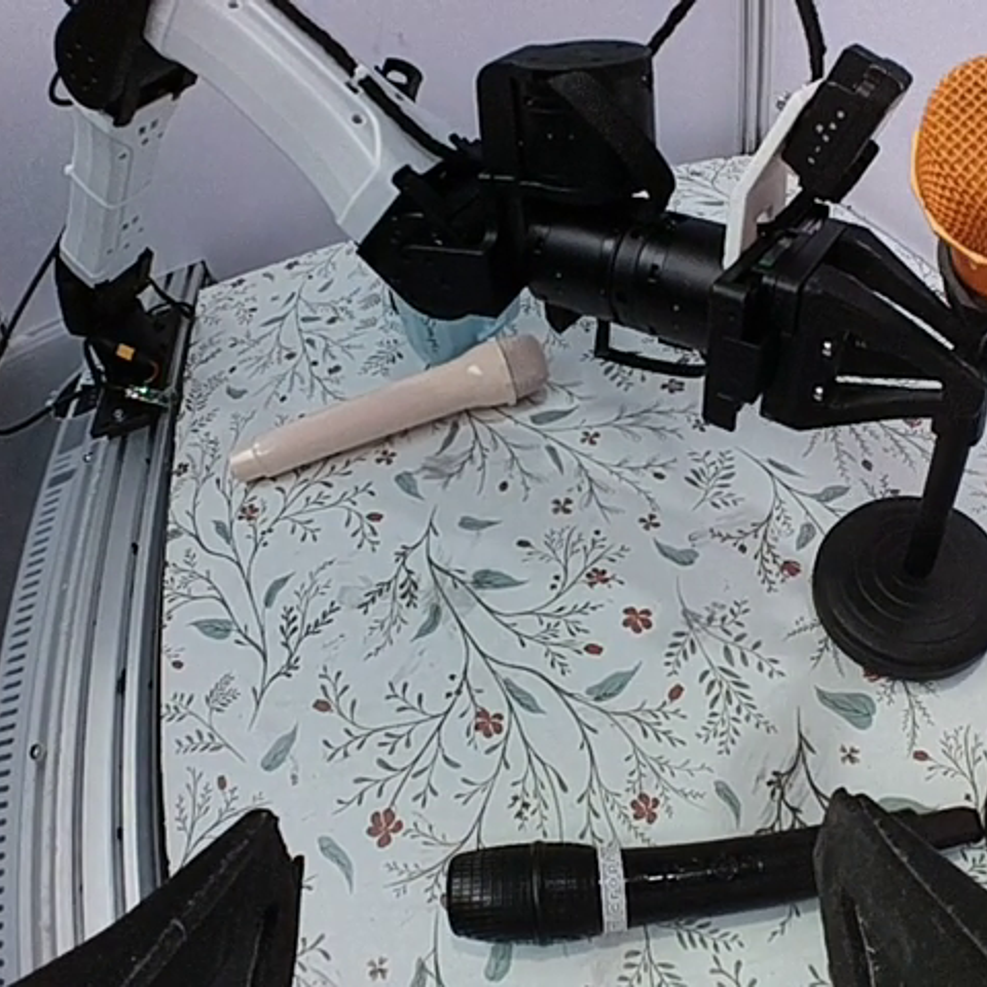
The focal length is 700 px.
Question: Across and up/down, how far is the black microphone from where the TCP is pointing?
Answer: Left by 0.6 centimetres, then down by 15.4 centimetres.

Question: The black microphone: still ahead of the fingertips after they advance 17 centimetres in the direction they face?
Answer: No.

